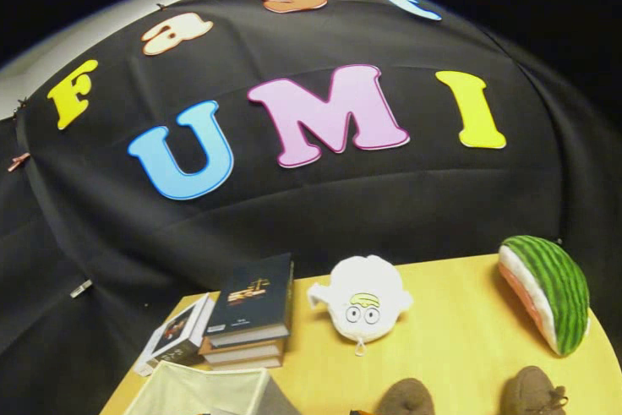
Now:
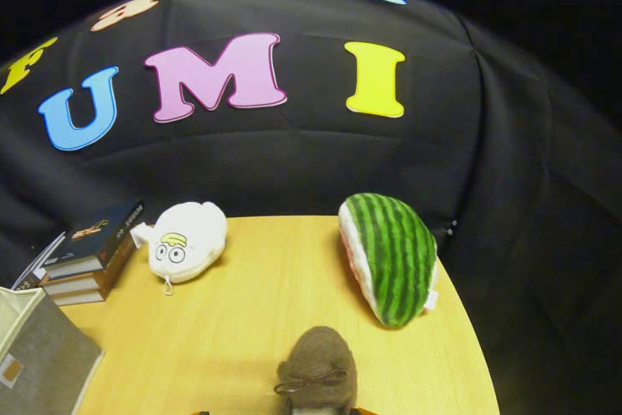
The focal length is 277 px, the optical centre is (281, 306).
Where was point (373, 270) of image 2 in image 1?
[555, 311]
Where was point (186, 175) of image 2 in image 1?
[322, 223]
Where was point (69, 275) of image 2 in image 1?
[243, 343]
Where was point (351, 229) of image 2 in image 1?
[527, 275]
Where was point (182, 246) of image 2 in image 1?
[376, 306]
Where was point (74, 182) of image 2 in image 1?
[195, 235]
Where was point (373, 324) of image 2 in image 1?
[549, 355]
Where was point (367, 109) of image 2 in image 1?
[478, 143]
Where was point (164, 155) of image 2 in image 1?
[297, 203]
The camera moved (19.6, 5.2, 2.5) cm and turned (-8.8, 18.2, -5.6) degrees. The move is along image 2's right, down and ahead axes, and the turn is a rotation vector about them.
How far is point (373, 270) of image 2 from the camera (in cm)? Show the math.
In image 1: (555, 311)
Lens distortion: too large to triangulate
Estimated depth ≈ 37.7 cm
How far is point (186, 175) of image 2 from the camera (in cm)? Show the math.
In image 1: (322, 223)
Lens distortion: too large to triangulate
Estimated depth ≈ 69.4 cm
